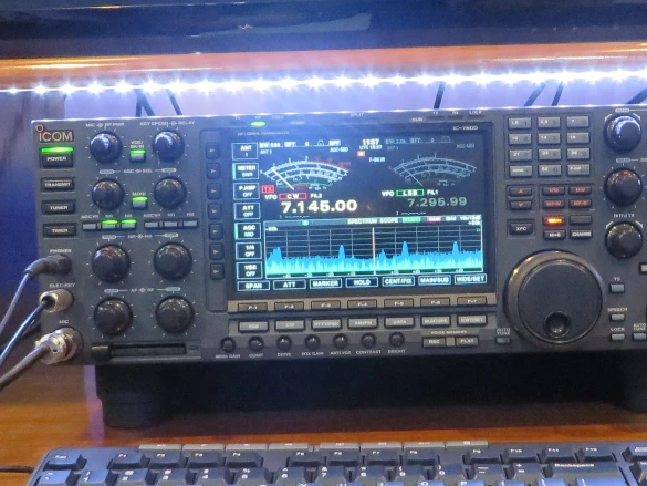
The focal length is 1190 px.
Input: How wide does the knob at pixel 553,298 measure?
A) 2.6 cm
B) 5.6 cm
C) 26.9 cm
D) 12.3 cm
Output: B
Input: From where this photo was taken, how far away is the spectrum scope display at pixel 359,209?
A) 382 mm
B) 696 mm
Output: B
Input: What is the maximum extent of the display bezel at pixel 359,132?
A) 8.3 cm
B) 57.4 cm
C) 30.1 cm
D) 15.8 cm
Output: D
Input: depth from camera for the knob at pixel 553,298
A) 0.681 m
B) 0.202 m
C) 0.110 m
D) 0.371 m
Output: A
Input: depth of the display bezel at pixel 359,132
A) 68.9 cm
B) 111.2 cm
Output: A
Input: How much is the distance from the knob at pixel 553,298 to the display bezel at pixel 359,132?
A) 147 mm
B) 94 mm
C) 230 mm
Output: A
